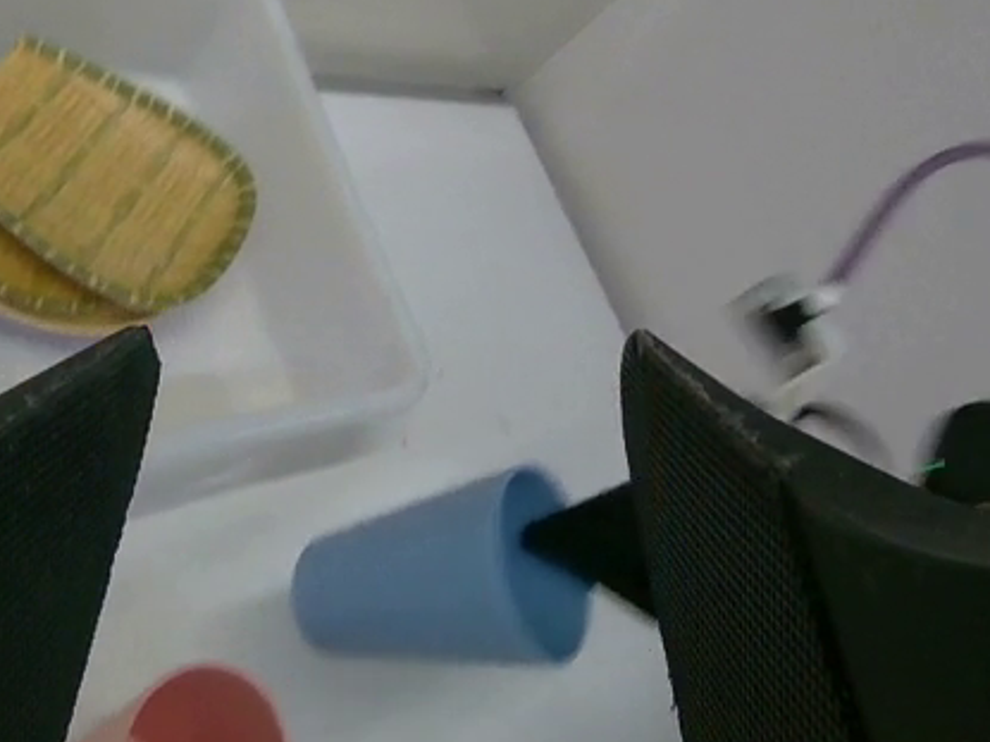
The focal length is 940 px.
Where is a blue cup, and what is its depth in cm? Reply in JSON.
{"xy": [428, 580], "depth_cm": 44.3}
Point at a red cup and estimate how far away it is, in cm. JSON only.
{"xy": [199, 740], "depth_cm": 49.2}
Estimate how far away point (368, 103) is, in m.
0.965
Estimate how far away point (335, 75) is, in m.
0.964
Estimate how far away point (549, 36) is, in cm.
106.9
